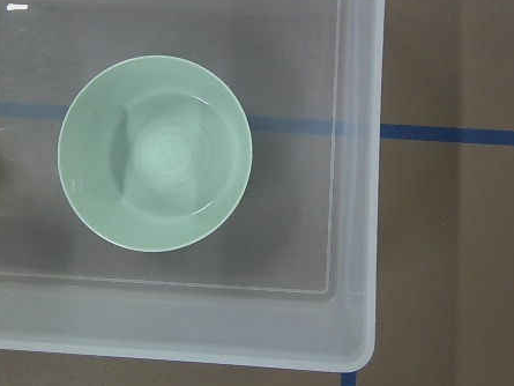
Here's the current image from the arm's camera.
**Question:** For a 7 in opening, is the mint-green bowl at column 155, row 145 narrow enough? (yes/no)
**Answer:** Yes

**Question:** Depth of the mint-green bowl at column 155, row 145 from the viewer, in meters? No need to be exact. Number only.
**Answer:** 0.37

